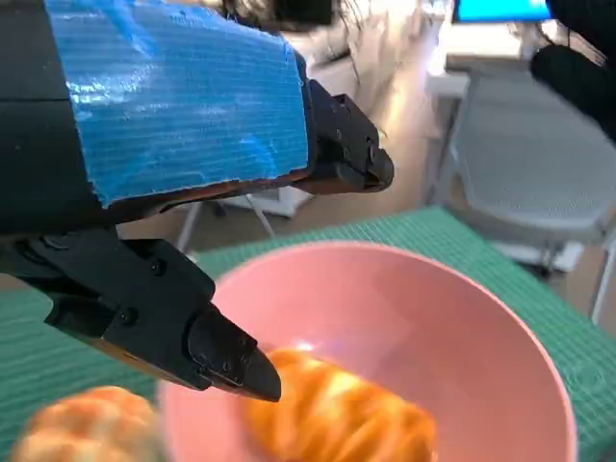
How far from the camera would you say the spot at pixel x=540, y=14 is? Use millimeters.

Approx. 952 millimeters.

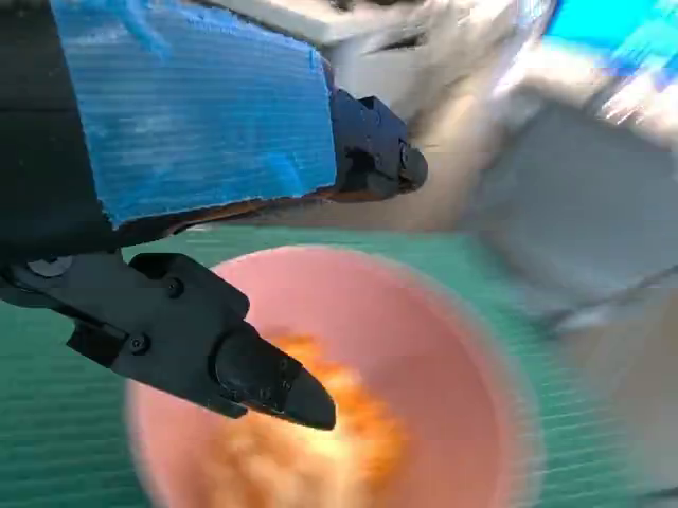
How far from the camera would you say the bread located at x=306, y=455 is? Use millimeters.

Approx. 243 millimeters.

